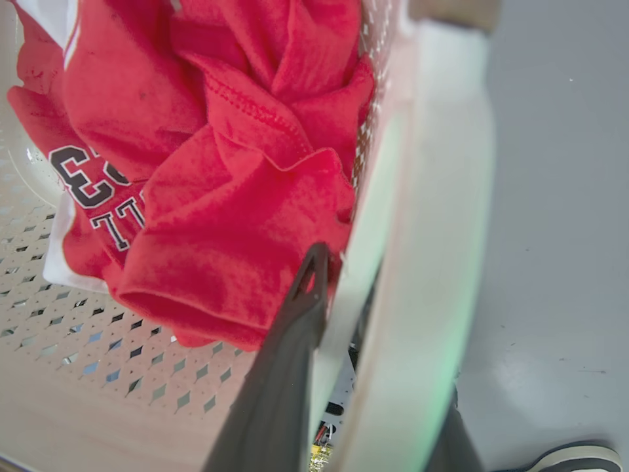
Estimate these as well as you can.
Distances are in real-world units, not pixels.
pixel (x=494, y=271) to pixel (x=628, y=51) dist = 29.8 cm
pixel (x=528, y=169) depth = 38.5 cm
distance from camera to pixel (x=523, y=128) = 37.0 cm
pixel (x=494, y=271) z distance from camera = 44.6 cm
